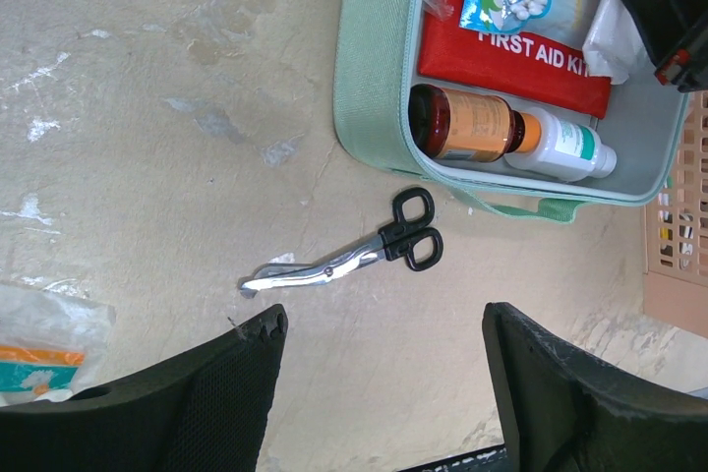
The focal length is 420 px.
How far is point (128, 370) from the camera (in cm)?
23.2
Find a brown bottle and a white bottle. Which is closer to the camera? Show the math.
Brown bottle: at (468, 127), depth ~ 25.4 cm
White bottle: at (572, 157), depth ~ 31.1 cm
Depths: 25.4 < 31.1
Closer to the camera: brown bottle
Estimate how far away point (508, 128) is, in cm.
27.2
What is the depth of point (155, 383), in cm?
7.8
